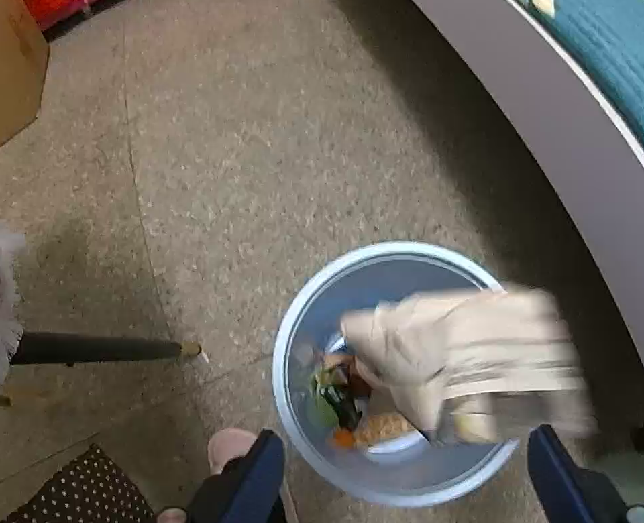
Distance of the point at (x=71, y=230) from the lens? Roughly 0.719 metres.
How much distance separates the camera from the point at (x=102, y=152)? 0.781 metres or so.
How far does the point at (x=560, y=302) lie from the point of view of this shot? That's 0.626 metres.
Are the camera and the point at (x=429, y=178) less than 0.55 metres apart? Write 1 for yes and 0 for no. 0
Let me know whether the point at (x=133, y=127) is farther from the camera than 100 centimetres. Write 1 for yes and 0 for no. 0
